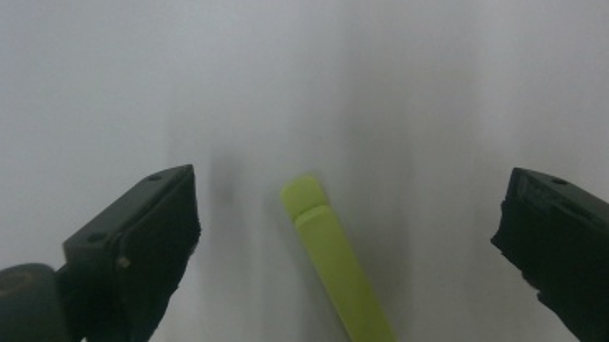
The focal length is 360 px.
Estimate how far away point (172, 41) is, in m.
0.12
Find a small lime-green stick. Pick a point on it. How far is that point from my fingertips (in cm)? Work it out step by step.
Where the fingertips would meet: pixel (340, 186), depth ≈ 11.2 cm
Small lime-green stick: pixel (338, 278), depth ≈ 11.5 cm
Ahead = object depth - fingertip depth = 11.5 - 11.2 = 0.3 cm
Right of the fingertips ≈ 0.0 cm
Down from the fingertips ≈ 3.0 cm
Distance = √(ahead² + right² + down²) = √(0.3² + 0.0² + 3.0²) = 3.0 cm
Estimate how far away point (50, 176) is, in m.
0.11
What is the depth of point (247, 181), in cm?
12.2
